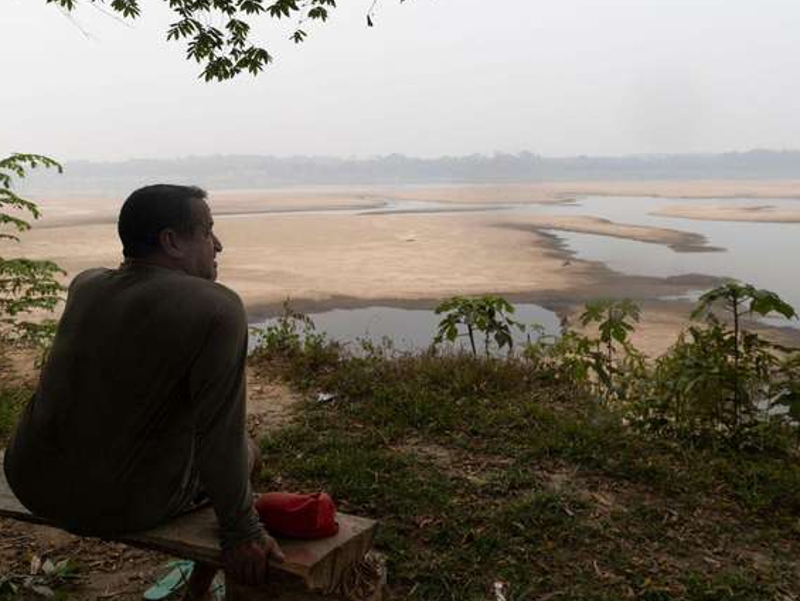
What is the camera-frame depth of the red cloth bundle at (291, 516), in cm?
227.0
